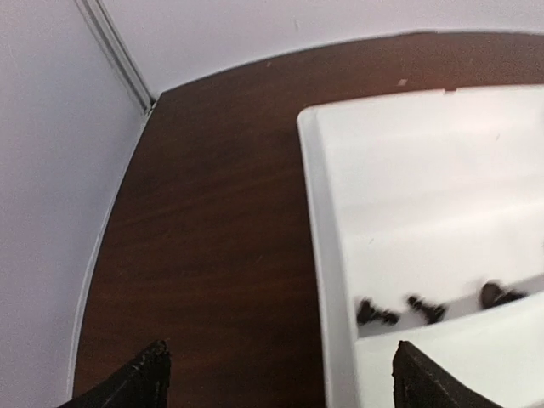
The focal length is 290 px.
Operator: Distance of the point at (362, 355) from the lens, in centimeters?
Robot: ~13.8 cm
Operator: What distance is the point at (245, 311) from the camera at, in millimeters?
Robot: ~181 mm
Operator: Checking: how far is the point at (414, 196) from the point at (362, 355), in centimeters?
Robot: ~12.1 cm
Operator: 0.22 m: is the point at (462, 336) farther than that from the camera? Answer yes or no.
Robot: No
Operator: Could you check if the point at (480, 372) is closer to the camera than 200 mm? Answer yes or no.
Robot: Yes
